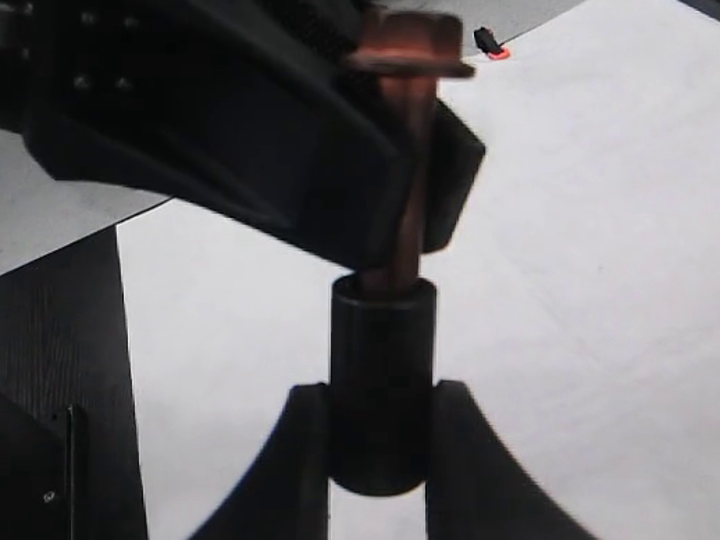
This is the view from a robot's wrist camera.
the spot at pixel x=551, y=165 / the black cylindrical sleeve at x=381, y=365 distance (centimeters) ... 49.9
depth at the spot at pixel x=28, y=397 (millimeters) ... 589
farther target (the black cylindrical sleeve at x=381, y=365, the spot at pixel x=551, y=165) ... spot at pixel x=551, y=165
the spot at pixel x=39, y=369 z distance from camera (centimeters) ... 60.8
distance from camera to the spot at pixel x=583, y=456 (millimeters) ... 407
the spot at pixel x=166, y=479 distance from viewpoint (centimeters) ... 49.1
